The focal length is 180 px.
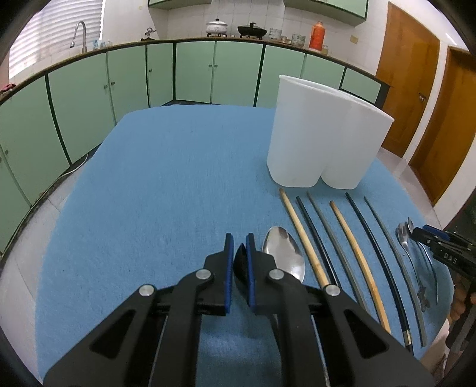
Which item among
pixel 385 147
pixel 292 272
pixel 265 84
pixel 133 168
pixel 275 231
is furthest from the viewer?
pixel 385 147

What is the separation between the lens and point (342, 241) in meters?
0.170

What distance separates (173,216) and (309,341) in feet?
0.521

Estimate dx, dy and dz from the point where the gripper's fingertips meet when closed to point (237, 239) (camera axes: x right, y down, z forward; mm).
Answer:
(-2, 5, 32)

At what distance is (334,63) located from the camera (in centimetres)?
110.5

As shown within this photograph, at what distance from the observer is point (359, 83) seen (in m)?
1.132

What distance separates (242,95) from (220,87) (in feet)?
0.808

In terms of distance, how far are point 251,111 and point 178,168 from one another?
254 mm

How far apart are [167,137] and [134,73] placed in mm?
1451

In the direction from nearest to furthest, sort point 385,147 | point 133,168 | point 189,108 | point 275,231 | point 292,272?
1. point 292,272
2. point 275,231
3. point 133,168
4. point 189,108
5. point 385,147

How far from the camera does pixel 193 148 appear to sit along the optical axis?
0.258 m

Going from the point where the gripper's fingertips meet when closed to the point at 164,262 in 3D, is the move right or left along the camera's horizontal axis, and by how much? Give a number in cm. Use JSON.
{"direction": "left", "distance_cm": 6.3}

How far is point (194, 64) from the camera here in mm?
1476

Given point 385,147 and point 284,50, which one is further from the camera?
point 385,147

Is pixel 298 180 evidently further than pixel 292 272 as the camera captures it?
Yes

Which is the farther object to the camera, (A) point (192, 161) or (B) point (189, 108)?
(B) point (189, 108)

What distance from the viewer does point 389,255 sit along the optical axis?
0.158 m

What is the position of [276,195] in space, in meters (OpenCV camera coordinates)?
(0.042, 0.000, 0.207)

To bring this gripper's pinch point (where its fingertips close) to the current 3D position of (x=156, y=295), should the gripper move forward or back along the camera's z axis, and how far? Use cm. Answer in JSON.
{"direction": "back", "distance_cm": 6.6}

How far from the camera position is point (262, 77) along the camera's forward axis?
55.87 inches

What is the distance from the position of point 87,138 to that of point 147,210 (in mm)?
1319

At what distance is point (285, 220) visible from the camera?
7.23 inches

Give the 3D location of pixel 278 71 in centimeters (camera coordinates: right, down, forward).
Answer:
(35.1, -110.5, 134.2)

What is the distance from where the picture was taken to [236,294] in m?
0.125

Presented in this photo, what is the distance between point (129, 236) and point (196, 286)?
0.116m

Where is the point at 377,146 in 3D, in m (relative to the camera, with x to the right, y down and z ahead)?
(0.180, -0.065, 0.182)

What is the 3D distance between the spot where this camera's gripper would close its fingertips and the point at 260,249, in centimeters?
3.5
